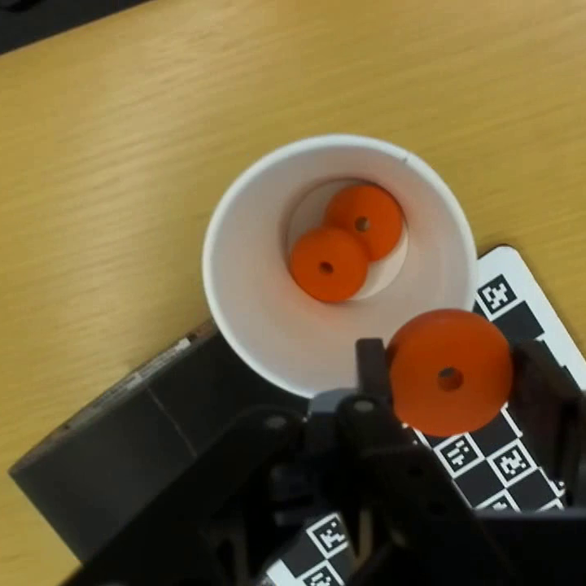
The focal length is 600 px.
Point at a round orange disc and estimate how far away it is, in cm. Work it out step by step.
Location: (451, 346)
Endpoints: (442, 309), (459, 434)
Size in the image = sqrt((459 - 442)^2 + (434 - 309)^2) = 126 px
Physical size ≈ 3.5 cm
Distance = focal length * physical size / size in the image = 600 * 3.5 / 126 = 16.7 cm
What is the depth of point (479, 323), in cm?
16.2
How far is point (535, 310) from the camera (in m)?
0.296
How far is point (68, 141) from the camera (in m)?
0.295
